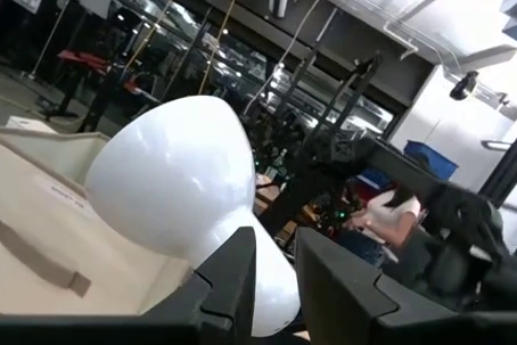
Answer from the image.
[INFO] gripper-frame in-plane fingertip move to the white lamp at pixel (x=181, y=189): Left 0.05 metres, down 0.03 metres.
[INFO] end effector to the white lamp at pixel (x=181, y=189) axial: 0.12 metres.
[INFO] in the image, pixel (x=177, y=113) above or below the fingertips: Above.
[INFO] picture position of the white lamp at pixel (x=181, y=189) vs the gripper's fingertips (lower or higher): Higher.
